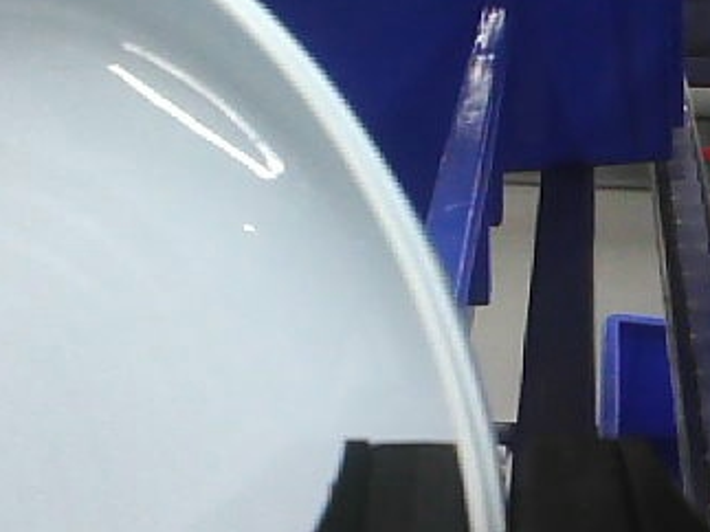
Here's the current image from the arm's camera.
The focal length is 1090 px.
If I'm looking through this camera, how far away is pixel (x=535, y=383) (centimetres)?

57.7 cm.

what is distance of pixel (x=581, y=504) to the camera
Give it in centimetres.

10.0 cm.

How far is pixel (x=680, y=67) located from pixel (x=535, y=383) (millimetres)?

286 mm.

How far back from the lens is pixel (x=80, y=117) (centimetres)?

15.8 cm.

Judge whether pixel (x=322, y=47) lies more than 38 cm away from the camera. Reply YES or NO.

YES.

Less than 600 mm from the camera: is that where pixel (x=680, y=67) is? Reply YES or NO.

NO.

